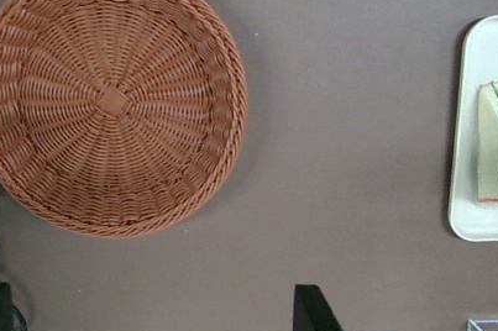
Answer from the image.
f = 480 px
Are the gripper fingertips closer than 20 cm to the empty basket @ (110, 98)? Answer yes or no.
no

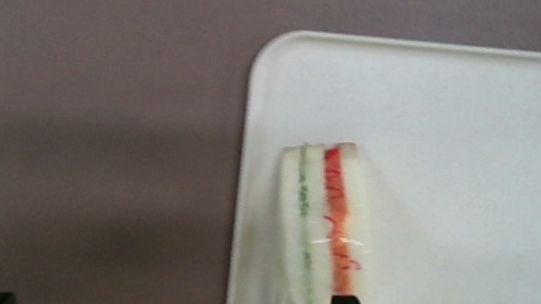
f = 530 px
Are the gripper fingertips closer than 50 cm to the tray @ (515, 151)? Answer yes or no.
yes

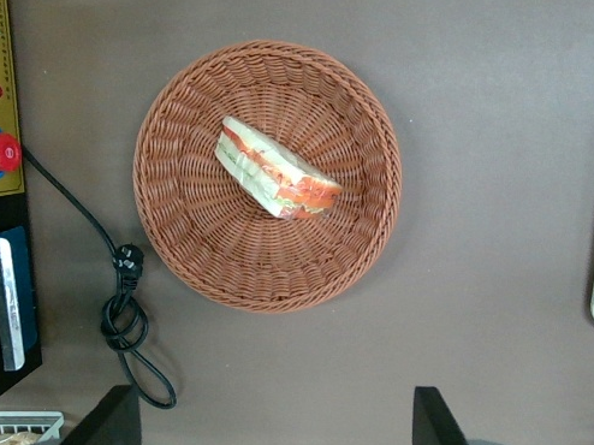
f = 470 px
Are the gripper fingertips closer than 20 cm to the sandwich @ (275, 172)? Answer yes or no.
no

